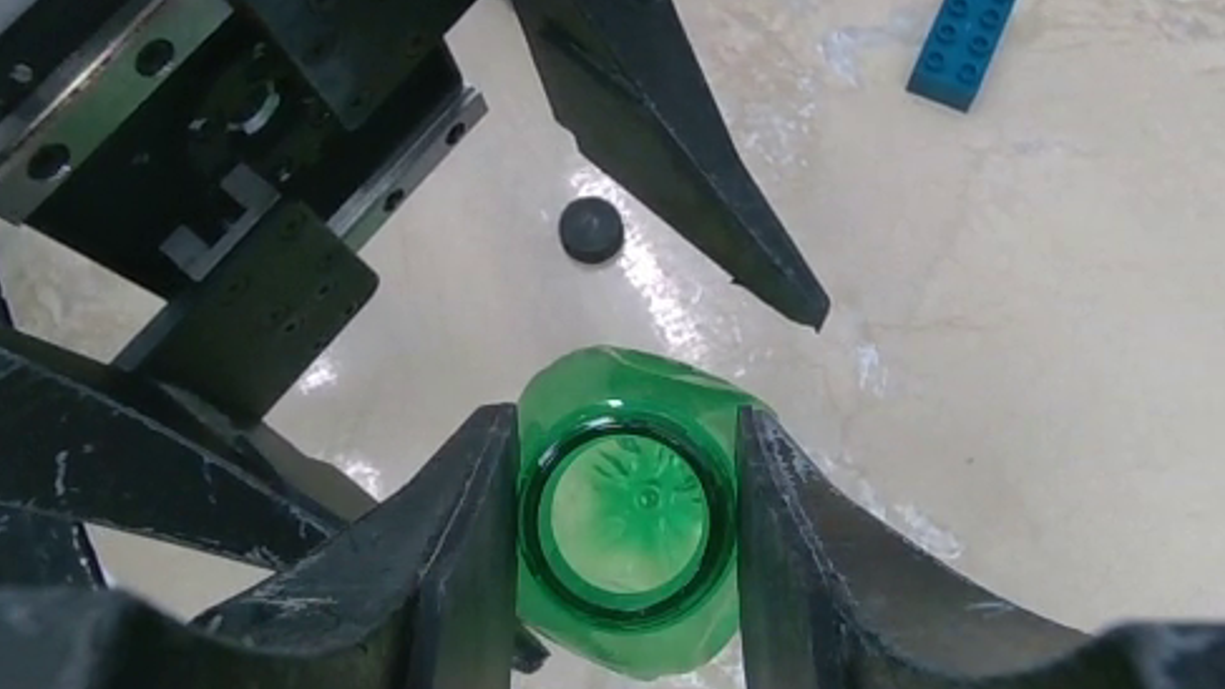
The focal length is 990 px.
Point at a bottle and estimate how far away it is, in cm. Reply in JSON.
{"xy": [622, 642], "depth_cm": 14.7}
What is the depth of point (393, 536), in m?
0.10
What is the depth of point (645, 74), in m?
0.17
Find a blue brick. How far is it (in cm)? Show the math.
Position in the image: (964, 38)
Endpoints: (932, 26), (995, 52)
Apparent span = sqrt((995 - 932)**2 + (52 - 26)**2) = 68 px
Physical span ~ 3.2 cm
Distance = focal length * physical span / apparent span = 990 * 3.2 / 68 = 46.6 cm
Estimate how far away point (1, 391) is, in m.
0.13
